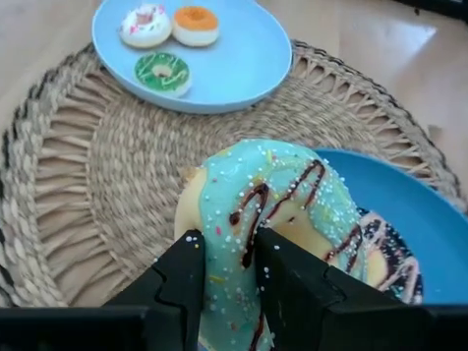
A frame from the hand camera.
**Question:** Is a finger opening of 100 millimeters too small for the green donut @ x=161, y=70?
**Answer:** no

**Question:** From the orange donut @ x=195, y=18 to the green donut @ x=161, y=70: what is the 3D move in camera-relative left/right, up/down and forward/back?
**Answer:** 28 millimeters left, 65 millimeters down and 42 millimeters back

